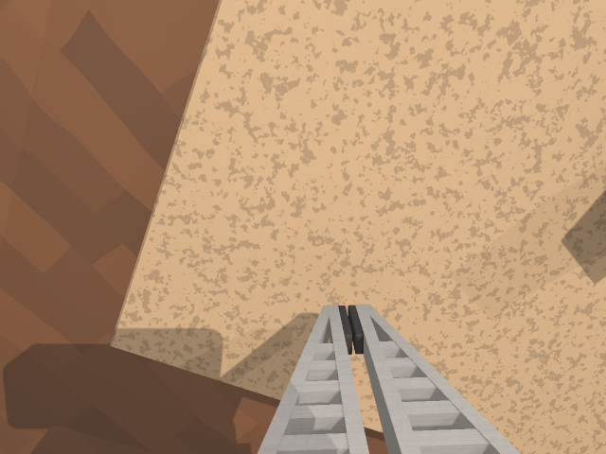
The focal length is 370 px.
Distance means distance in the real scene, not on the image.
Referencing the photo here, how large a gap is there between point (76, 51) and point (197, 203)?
0.284ft

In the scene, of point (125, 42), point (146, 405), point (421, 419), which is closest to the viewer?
point (421, 419)

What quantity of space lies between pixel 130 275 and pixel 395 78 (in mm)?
133

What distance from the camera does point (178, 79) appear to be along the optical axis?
0.136 m

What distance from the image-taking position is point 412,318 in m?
0.110

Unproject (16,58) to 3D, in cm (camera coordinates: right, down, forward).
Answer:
(-10.4, -6.1, 13.2)

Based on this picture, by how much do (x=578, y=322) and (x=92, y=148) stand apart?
0.180 metres

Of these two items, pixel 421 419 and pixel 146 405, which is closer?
pixel 421 419

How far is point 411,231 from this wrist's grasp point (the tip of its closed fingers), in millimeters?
29

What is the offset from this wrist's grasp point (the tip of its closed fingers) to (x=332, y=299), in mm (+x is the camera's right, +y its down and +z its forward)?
(-3, -2, 11)

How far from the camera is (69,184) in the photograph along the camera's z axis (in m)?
0.147

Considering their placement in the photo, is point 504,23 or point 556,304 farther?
point 556,304

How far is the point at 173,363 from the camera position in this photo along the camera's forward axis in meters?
0.112

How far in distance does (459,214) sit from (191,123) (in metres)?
0.075

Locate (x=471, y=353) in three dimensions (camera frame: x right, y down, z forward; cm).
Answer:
(5.2, 3.9, 11.4)

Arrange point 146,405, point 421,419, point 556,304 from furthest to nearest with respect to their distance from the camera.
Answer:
point 146,405, point 556,304, point 421,419

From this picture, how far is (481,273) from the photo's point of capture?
0.106m

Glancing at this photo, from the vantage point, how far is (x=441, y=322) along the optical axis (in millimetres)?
110

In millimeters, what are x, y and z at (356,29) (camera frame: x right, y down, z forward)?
(13, -46, 86)

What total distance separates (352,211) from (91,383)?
0.523 ft

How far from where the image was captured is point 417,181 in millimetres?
97

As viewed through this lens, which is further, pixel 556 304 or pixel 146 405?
pixel 146 405

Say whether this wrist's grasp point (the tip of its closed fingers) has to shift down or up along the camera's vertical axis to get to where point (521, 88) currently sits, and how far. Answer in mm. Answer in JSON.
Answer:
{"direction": "up", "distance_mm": 57}

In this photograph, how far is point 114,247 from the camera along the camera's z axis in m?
0.155

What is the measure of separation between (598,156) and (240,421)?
18.3 centimetres

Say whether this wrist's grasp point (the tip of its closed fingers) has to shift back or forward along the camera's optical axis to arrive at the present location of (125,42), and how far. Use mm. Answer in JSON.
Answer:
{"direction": "forward", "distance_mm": 36}

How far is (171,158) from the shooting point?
9.3 cm
